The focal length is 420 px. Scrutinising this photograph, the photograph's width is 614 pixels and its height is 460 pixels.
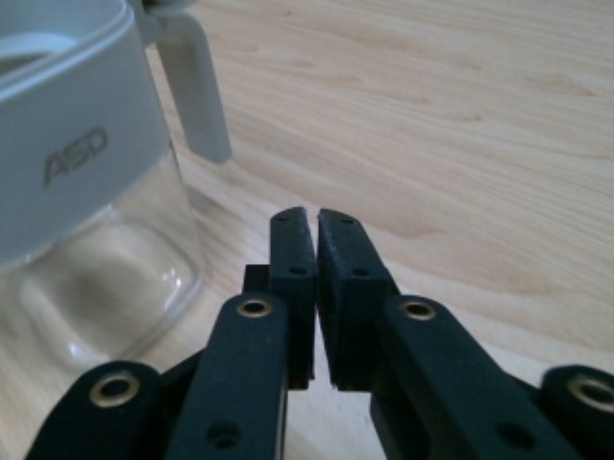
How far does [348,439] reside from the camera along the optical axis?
13.3 centimetres

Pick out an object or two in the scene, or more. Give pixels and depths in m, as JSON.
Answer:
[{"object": "jar", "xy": [16, 181], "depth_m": 0.082}]

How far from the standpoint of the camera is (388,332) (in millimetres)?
70

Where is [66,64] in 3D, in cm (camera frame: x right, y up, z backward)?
(-4.8, 3.3, -8.0)

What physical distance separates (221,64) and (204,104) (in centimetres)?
15.6

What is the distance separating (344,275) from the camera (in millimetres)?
79

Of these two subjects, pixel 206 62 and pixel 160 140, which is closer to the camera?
pixel 160 140

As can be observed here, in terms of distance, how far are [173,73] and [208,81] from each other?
1.3 cm

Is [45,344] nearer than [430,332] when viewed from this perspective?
No

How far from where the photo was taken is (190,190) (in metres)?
0.209

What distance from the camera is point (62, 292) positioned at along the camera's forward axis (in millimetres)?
165

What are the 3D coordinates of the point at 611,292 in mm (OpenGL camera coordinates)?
(119, -24, -171)

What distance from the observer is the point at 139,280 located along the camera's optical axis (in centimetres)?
17.0

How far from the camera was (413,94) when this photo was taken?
0.267 metres

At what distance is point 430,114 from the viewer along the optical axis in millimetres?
253

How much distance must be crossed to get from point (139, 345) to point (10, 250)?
7.2 centimetres

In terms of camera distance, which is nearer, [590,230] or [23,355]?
[23,355]

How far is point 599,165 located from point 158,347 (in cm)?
22.9
